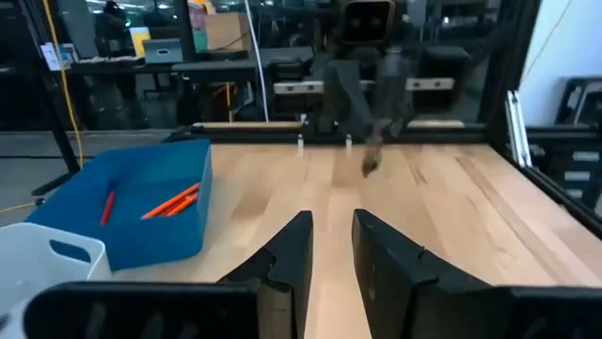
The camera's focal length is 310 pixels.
how far in front of the tool tip is the white bin @ (36, 268), along the approach
In inches, please. Answer in a sentence.
=> Moving straight along its axis, the tool tip reaches the level of the white bin @ (36, 268) after 6.3 inches.
Could you tell me the side and height adjustment to line the gripper up with the white bin @ (36, 268)? In inches, please. Answer in a sentence.
=> To aim the arm at the white bin @ (36, 268), jog it 11.2 inches left and 5.6 inches down.
